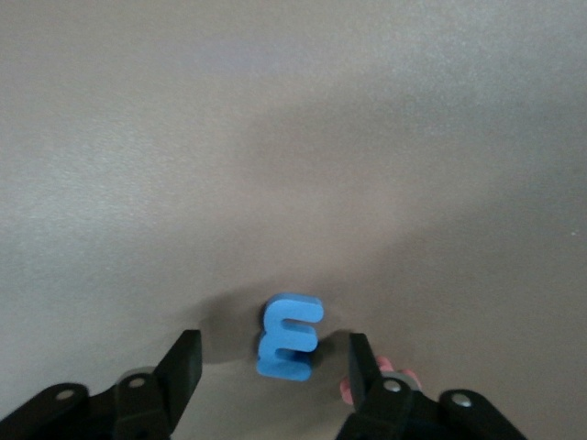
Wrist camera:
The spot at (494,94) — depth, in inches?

5.5 in

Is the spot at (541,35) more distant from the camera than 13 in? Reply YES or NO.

NO

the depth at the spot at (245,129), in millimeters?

141 mm

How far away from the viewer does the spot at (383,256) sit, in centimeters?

15.1 cm

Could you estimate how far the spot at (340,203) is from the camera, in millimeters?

146 mm

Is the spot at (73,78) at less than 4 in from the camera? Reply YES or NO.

NO

